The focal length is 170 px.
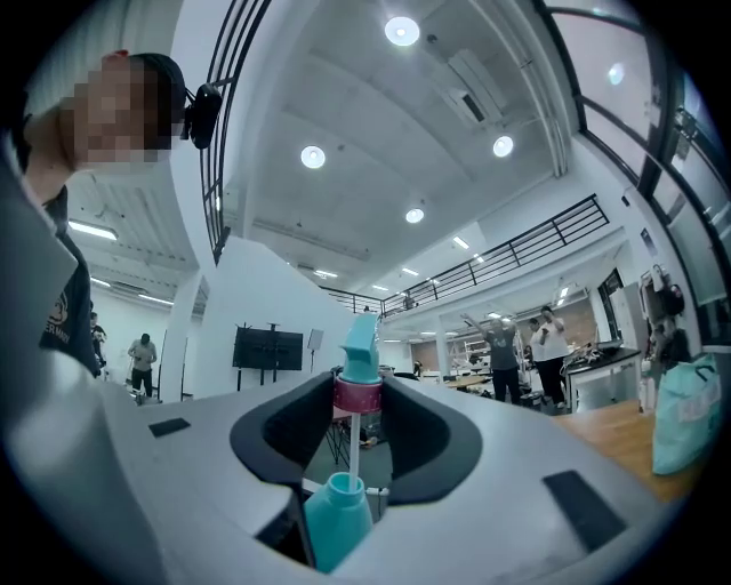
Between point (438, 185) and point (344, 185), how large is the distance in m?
2.524

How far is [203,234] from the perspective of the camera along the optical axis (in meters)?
1.906

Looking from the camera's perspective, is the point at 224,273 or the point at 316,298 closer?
the point at 224,273

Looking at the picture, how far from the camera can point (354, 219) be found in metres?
5.101

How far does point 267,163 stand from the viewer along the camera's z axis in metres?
3.401

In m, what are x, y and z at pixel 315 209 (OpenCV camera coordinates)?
(-1.351, -2.347, 4.725)

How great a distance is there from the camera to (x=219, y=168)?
1834 millimetres

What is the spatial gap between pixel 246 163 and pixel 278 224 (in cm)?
217.6

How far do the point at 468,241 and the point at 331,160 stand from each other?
16.526 feet

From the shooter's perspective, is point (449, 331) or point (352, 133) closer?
point (352, 133)

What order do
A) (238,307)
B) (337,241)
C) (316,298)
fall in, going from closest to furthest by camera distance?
1. (238,307)
2. (316,298)
3. (337,241)

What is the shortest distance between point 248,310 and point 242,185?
10.671 ft

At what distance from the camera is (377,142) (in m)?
3.210

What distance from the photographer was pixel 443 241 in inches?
216.38

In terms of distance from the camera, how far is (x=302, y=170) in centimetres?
369.7

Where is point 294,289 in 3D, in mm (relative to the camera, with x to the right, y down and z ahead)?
(-1441, 3, 3536)

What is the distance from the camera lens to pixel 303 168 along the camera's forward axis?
3.644 m

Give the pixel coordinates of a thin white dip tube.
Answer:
(354, 439)
